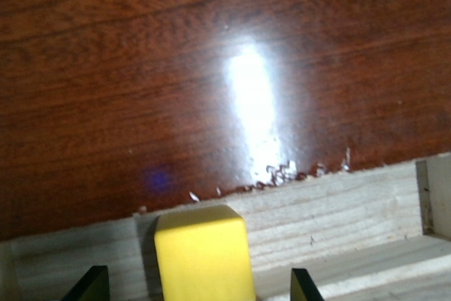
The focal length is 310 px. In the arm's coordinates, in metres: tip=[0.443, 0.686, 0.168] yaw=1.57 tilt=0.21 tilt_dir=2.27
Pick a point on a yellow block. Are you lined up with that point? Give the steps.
Yellow block: at (202, 249)
Spot straight below the gripper: (202, 273)
Error right in the picture ~ 0.000 m
Error up in the picture ~ 0.013 m
Picture right, in the arm's axes = (cos(yaw), sin(yaw)) = (cos(1.57), sin(1.57)) = (0.001, 1.000)
Picture up, in the arm's axes = (-sin(yaw), cos(yaw)) = (-1.000, 0.001)
Move = error right * picture right + error up * picture up = 0.000 * (0.001, 1.000) + 0.013 * (-1.000, 0.001) = (-0.013, 0.000) m
Target = tip + move = (0.443, 0.686) + (-0.013, 0.000) = (0.430, 0.686) m
Length of the move = sqrt((-0.013)**2 + 0.000**2) = 0.013 m
Lined up (within 0.02 m)? 0.013 < 0.02, so yes
